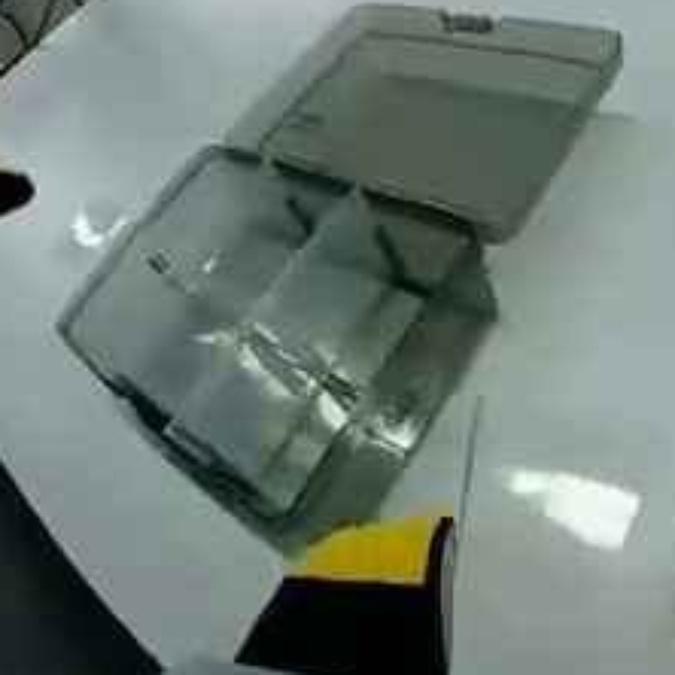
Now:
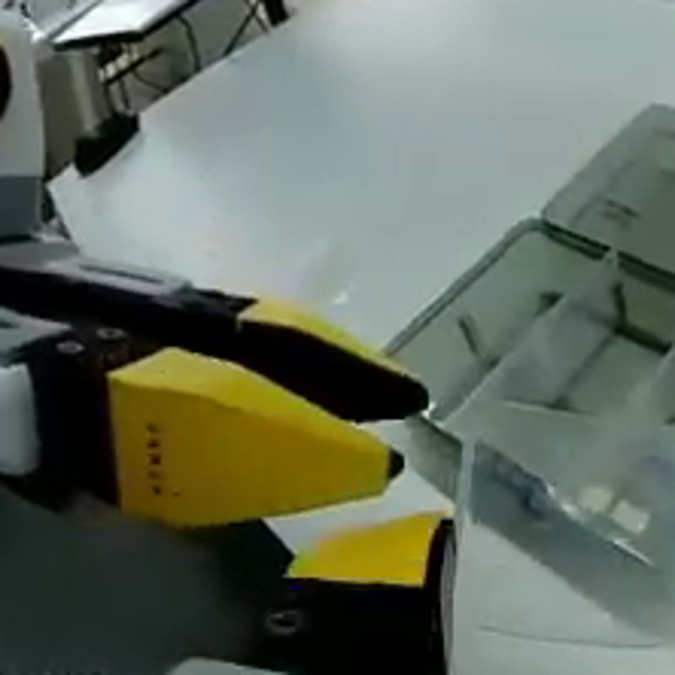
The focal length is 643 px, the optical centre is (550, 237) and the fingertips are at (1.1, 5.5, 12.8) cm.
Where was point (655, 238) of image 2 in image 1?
[344, 143]
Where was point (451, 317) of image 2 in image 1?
[139, 258]
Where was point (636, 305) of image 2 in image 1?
[314, 215]
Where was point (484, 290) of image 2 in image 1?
[169, 225]
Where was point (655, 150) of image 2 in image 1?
[370, 54]
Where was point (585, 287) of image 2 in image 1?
[266, 206]
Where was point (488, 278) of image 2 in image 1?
[170, 212]
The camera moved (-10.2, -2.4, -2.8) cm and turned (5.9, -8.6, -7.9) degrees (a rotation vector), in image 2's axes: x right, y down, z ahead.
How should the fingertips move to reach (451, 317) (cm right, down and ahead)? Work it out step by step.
Same point in image 1: (139, 258)
Lens distortion: too large to triangulate
Estimated depth ≈ 30.0 cm
Right of the camera = (x - centre x) · depth / focal length = (451 - 550) · 30.0 / 643 = -4.6 cm
Down from the camera = (y - centre y) · depth / focal length = (317 - 237) · 30.0 / 643 = 3.7 cm
Offset = (right, down, depth) - fingertips = (-4.6, 3.7, 30.0) - (1.1, 5.5, 12.8) = (-5.7, -1.8, 17.2) cm
Would closing now pinch that exact spot? no
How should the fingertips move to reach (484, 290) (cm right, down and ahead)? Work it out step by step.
Same point in image 1: (169, 225)
Lens distortion: too large to triangulate
Estimated depth ≈ 31.2 cm
Right of the camera = (x - centre x) · depth / focal length = (484 - 550) · 31.2 / 643 = -3.2 cm
Down from the camera = (y - centre y) · depth / focal length = (290 - 237) · 31.2 / 643 = 2.6 cm
Offset = (right, down, depth) - fingertips = (-3.2, 2.6, 31.2) - (1.1, 5.5, 12.8) = (-4.3, -2.9, 18.4) cm
Would closing now pinch that exact spot? no
